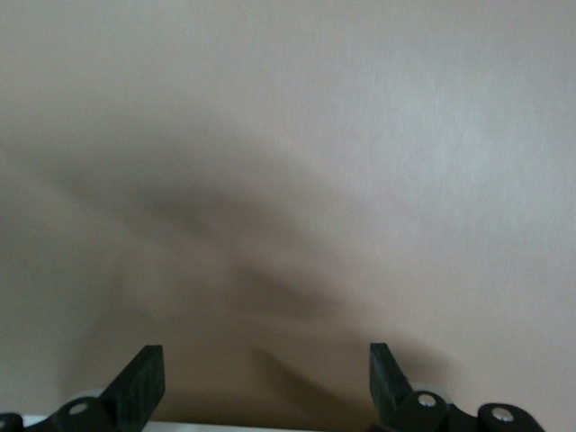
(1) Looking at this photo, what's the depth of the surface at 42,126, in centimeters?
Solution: Roughly 19.3 centimeters.
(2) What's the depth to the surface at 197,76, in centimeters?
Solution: I'd say 18.1 centimeters.
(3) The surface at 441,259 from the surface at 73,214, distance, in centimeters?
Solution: About 20.9 centimeters, straight-line.
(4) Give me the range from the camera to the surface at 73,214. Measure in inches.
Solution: 7.9 inches from the camera.
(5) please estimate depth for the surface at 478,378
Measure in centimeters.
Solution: Roughly 19.8 centimeters.
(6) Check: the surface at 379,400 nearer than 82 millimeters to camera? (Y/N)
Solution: N
